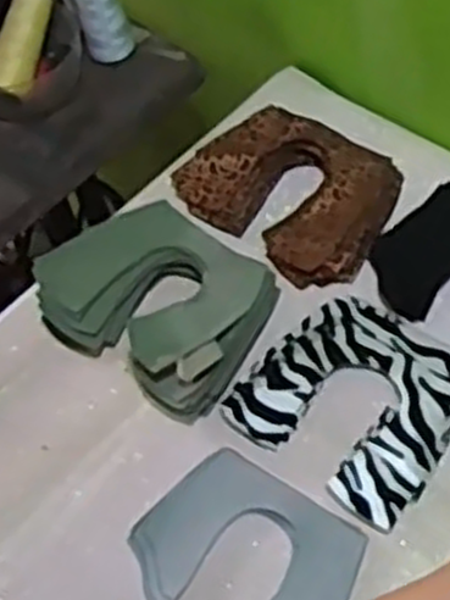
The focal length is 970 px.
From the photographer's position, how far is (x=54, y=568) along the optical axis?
0.68 metres

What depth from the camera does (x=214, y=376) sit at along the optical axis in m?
0.71

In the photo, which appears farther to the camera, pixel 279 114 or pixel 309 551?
pixel 279 114

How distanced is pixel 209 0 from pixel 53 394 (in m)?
0.45

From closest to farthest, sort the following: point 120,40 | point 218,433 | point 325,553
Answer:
point 325,553 → point 218,433 → point 120,40

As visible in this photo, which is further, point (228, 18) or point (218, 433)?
point (228, 18)

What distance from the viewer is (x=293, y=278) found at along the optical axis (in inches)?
30.52

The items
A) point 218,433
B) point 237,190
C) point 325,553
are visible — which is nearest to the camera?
point 325,553

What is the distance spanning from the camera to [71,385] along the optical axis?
0.75 m

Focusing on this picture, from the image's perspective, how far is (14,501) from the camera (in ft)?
2.33

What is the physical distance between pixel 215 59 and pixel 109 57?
0.396ft

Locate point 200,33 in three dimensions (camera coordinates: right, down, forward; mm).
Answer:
(-25, -278, 1018)

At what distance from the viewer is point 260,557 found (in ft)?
2.15

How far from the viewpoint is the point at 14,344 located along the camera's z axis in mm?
776

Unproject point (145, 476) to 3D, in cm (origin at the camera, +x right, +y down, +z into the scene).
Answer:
(-5.6, 12.7, 70.3)

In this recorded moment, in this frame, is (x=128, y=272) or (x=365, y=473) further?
(x=128, y=272)

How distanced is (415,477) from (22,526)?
0.912 feet

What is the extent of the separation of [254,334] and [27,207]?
26.7 centimetres

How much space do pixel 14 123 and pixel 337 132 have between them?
1.026 ft

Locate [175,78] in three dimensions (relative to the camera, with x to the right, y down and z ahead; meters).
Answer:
(-0.047, -0.211, 0.929)

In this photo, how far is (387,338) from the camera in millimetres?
728

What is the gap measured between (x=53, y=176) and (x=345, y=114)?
0.28 m

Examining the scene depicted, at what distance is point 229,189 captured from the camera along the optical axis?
2.703 feet
